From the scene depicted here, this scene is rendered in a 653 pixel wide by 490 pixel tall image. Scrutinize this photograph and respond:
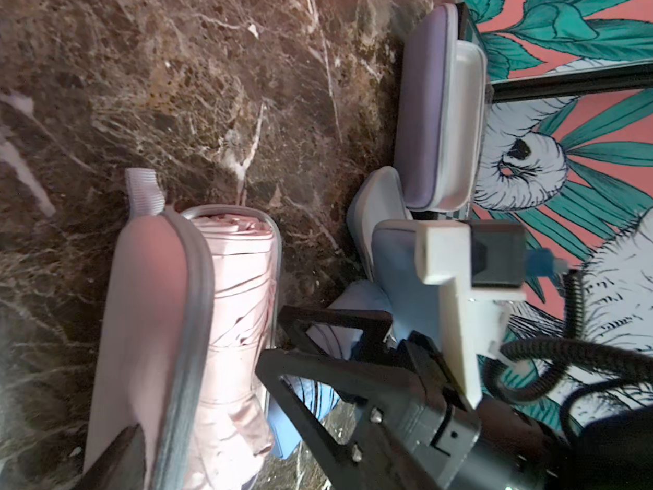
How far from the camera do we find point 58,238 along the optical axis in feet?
0.427

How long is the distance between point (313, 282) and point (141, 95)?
20.0 centimetres

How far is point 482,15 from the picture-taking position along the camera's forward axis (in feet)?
2.121

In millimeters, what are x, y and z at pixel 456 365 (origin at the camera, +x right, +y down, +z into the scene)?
(65, 59, 205)

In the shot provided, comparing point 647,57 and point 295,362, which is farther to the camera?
point 647,57

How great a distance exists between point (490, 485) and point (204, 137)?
0.226 m

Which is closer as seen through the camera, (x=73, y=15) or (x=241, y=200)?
(x=73, y=15)

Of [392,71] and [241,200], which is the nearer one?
[241,200]

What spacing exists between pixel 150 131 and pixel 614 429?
250 mm

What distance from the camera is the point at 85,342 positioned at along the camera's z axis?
14.6 centimetres

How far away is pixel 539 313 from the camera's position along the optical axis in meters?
0.771

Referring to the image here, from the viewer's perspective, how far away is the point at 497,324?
211 millimetres

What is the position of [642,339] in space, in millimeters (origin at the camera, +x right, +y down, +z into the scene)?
(497, 144, 704)

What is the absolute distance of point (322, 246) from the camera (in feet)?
1.038

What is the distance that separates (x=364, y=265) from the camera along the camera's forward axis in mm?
370

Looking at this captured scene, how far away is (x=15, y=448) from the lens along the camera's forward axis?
0.125 metres

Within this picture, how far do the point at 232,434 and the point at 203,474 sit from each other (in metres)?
0.021

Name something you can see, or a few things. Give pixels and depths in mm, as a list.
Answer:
- blue sleeve (392, 271): 322 mm
